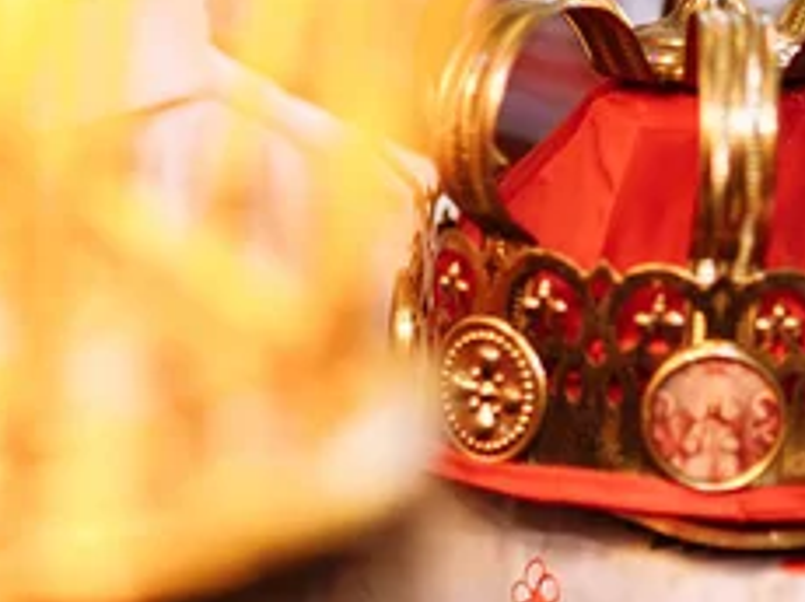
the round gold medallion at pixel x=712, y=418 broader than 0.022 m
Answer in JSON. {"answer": true}
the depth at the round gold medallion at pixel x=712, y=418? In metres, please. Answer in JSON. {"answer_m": 1.42}
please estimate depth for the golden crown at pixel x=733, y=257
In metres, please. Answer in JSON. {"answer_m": 1.42}
